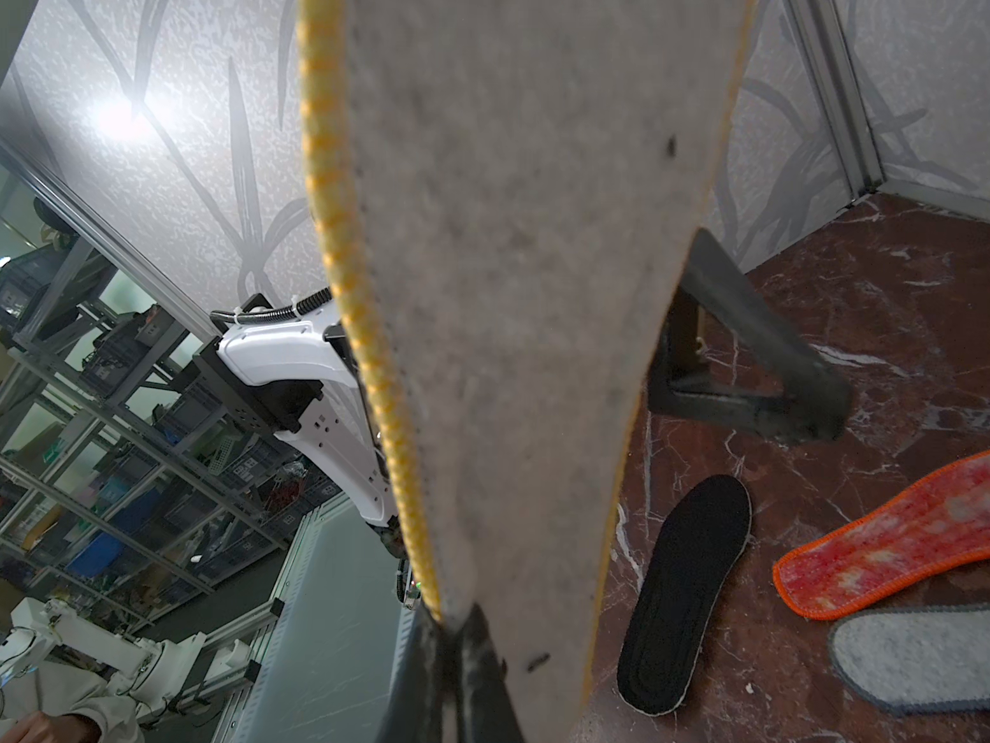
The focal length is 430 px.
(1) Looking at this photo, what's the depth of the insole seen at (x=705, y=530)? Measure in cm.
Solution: 44.1 cm
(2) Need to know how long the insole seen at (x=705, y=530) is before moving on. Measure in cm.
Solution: 23.4 cm
